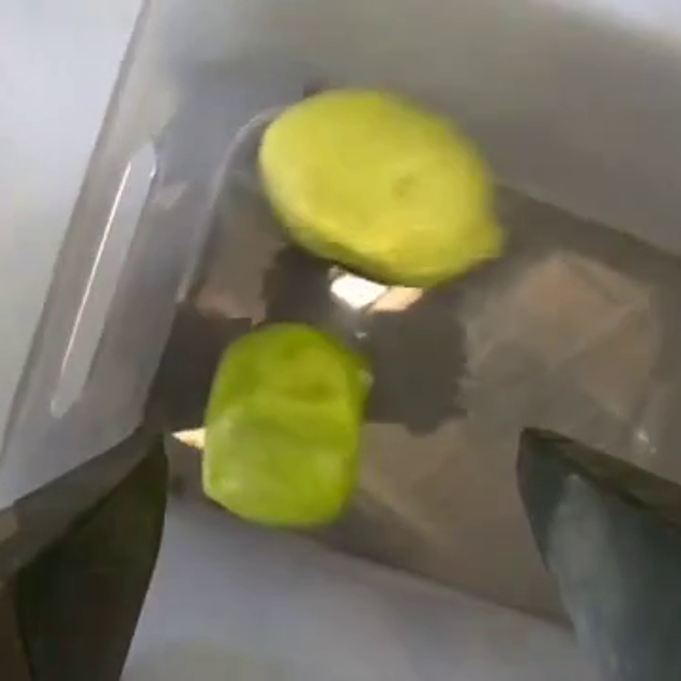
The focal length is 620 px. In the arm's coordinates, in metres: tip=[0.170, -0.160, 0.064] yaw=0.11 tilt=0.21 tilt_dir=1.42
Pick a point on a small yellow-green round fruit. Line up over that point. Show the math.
Small yellow-green round fruit: at (292, 379)
Where the gripper would land: (333, 423)
Gap right in the image ≈ -0.009 m
Gap up in the image ≈ 0.009 m
Image right, in the arm's axes = (cos(yaw), sin(yaw)) = (cos(0.11), sin(0.11)) = (0.994, 0.110)
Image up, in the arm's axes = (-sin(yaw), cos(yaw)) = (-0.110, 0.994)
Move = gap right * image right + gap up * image up = -0.009 * (0.994, 0.110) + 0.009 * (-0.110, 0.994) = (-0.010, 0.008) m
New position = tip + move = (0.170, -0.160) + (-0.010, 0.008) = (0.160, -0.152) m
Length of the move = sqrt((-0.010)^2 + 0.008^2) = 0.013 m
Lined up already (within 0.02 m)? 0.013 < 0.02, so yes
